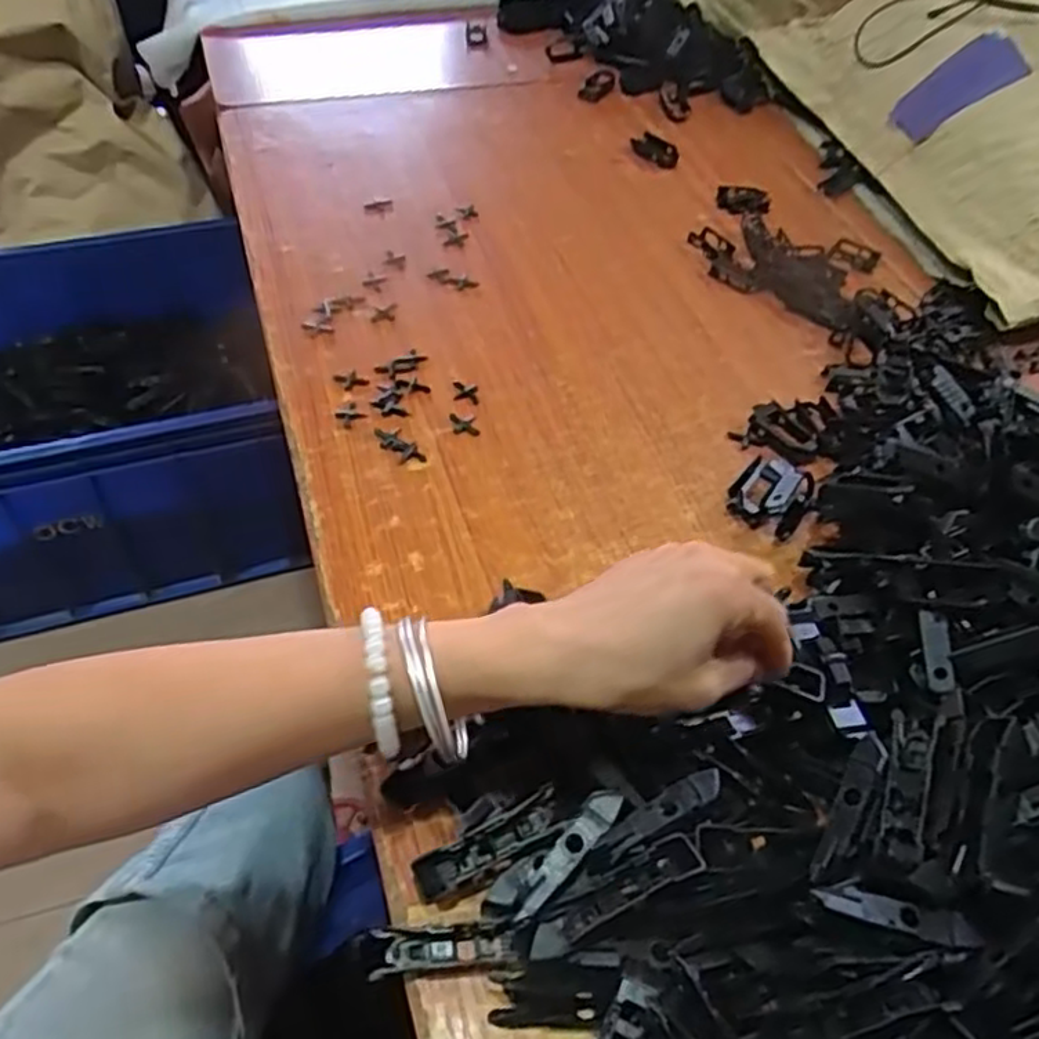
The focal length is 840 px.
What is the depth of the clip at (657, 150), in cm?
78.1
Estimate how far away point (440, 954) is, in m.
0.339
